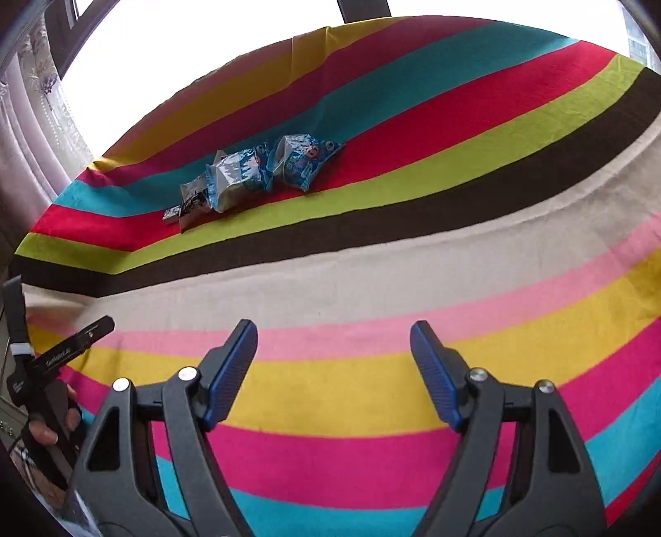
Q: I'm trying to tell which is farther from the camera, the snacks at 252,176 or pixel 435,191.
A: The snacks at 252,176.
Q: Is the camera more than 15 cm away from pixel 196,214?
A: Yes.
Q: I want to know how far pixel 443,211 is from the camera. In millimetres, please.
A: 185 mm.
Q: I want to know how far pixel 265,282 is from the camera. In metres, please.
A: 0.197 m.
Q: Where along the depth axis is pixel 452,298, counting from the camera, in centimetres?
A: 13.9 cm.
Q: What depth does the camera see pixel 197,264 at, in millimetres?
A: 245 mm.
